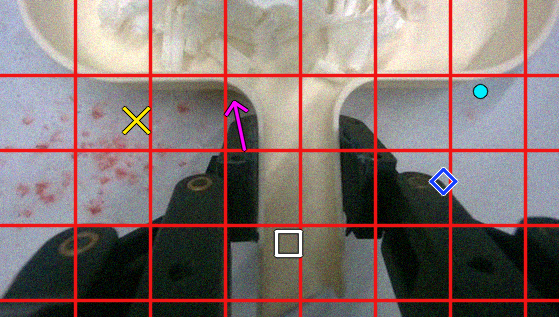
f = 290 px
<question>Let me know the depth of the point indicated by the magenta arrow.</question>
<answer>10 centimetres.</answer>
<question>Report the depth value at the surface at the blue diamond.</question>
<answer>11 centimetres.</answer>
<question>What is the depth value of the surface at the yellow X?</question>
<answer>11 centimetres.</answer>
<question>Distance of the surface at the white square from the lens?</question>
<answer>10 centimetres.</answer>
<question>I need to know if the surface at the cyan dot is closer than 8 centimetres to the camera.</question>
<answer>Nope.</answer>
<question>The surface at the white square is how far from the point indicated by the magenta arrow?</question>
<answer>5 centimetres.</answer>
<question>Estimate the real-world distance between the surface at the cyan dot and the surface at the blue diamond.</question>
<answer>4 centimetres.</answer>
